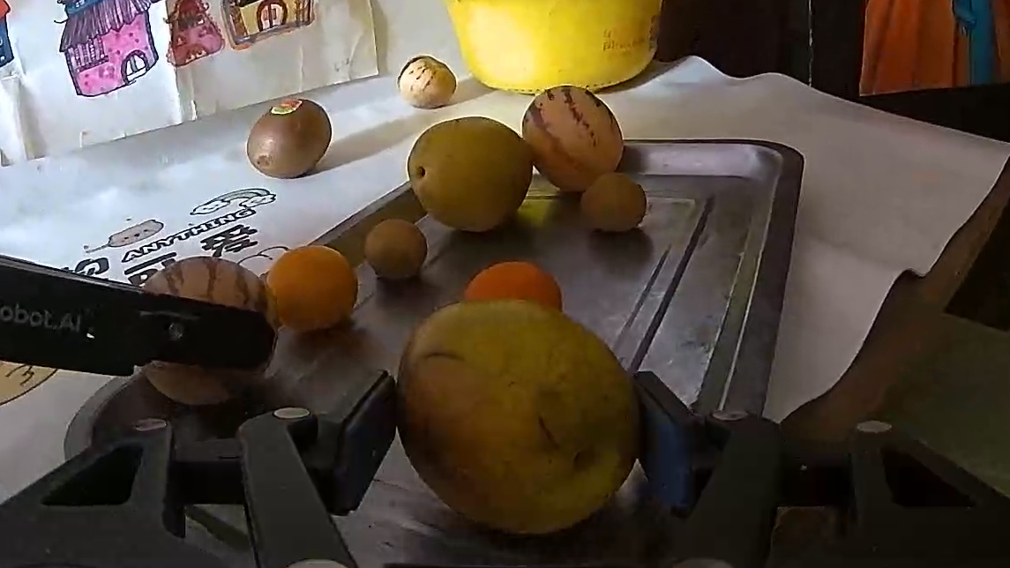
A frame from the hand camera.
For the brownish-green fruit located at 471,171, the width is 5.6 centimetres.
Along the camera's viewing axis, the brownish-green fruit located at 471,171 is 29.4 centimetres out.
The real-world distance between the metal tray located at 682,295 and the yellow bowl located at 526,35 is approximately 30.9 centimetres.
